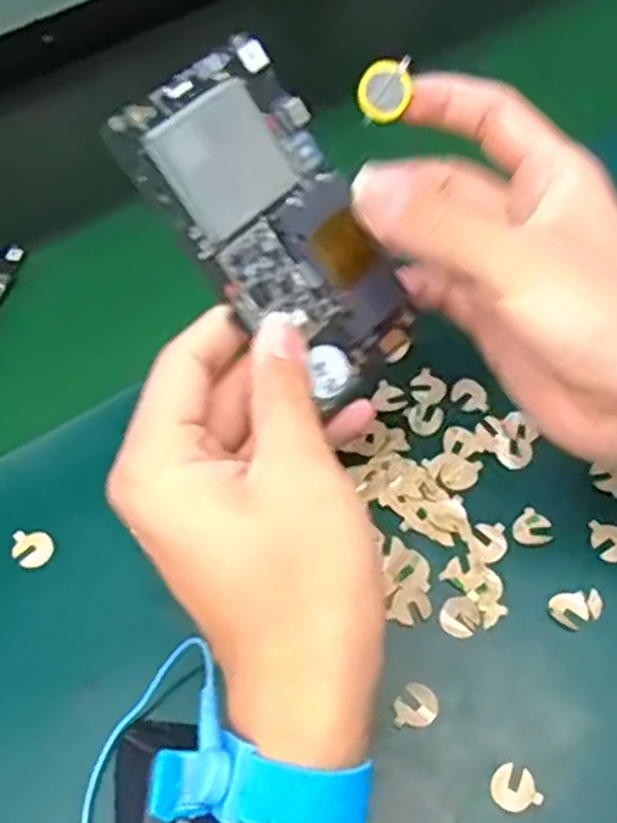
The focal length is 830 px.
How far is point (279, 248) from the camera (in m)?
0.295
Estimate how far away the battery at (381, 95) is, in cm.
32.2
